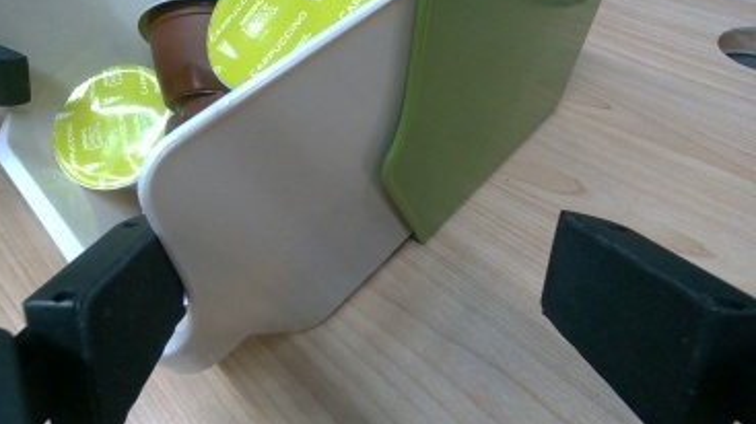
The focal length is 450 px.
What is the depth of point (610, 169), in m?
0.206
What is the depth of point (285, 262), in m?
0.117
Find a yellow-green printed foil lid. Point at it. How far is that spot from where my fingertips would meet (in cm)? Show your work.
Where the fingertips would meet: pixel (353, 239), depth ≈ 11.2 cm
Yellow-green printed foil lid: pixel (112, 118), depth ≈ 17.2 cm
Ahead = object depth - fingertip depth = 17.2 - 11.2 = 6.0 cm
Right of the fingertips ≈ -8.8 cm
Down from the fingertips ≈ -4.3 cm
Distance = √(ahead² + right² + down²) = √(6.0² + (-8.8)² + (-4.3)²) = 11.5 cm
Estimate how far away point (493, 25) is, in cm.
12.8
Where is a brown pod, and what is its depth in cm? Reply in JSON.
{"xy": [176, 23], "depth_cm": 14.9}
